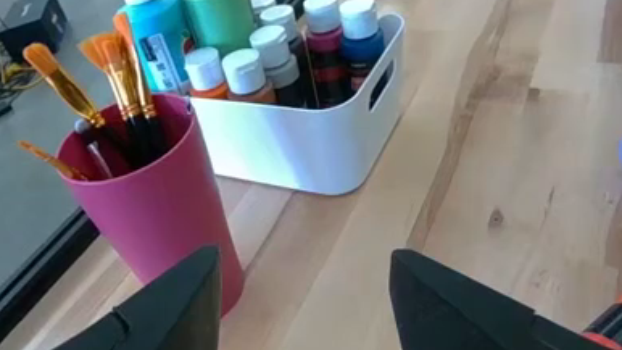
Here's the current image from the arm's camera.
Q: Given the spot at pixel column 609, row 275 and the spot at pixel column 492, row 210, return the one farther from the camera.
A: spot at pixel column 492, row 210
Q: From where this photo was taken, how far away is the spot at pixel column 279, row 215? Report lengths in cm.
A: 34.1
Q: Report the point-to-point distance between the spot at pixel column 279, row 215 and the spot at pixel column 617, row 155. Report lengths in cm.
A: 20.0
